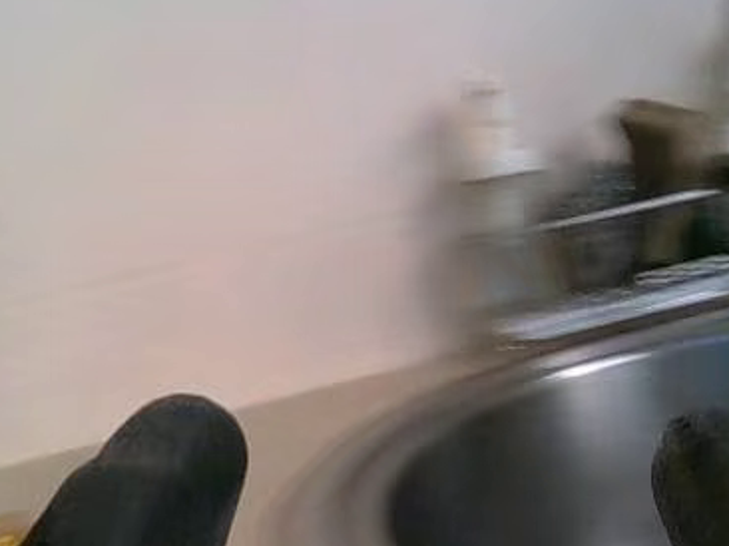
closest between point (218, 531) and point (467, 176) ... point (218, 531)
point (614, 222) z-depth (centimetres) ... 54.2
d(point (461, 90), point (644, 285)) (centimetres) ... 18.4
